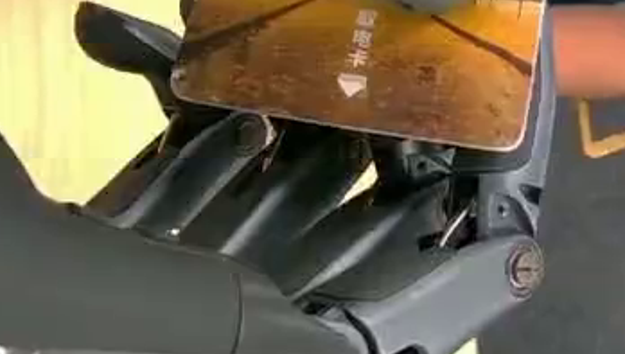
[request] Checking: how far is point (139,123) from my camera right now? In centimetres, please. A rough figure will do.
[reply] 40 cm.
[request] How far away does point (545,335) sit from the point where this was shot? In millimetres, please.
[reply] 1811 mm.
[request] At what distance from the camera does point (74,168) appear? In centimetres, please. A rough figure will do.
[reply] 38 cm.
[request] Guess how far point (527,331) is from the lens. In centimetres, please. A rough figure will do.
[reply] 177 cm.
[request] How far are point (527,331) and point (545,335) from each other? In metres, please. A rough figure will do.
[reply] 0.07 m.
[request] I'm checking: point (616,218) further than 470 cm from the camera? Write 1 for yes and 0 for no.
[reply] 0
